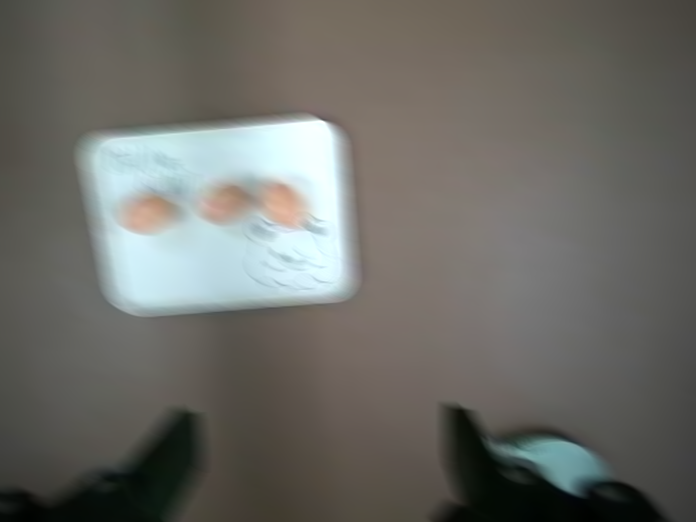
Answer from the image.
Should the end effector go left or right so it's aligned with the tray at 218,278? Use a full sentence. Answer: Relative to my fingers, the tray at 218,278 is on my left.
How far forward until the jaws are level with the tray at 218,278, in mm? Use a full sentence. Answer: Moving straight along its axis, the tool tip reaches the level of the tray at 218,278 after 379 millimetres.
